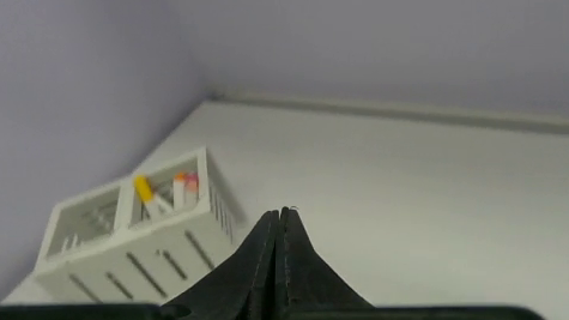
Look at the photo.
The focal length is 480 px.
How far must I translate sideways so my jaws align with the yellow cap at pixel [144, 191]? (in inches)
left by 5.9 inches
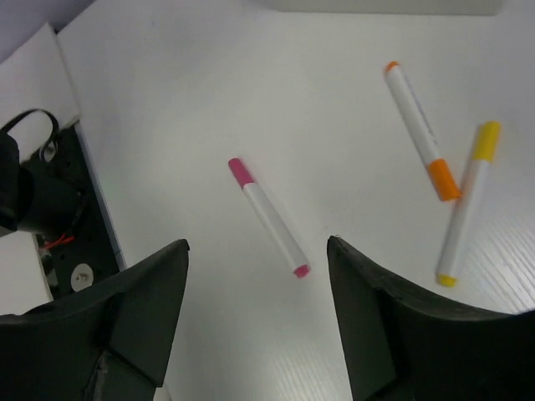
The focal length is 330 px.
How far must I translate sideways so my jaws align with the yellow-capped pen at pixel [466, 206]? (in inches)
right by 5.7 inches
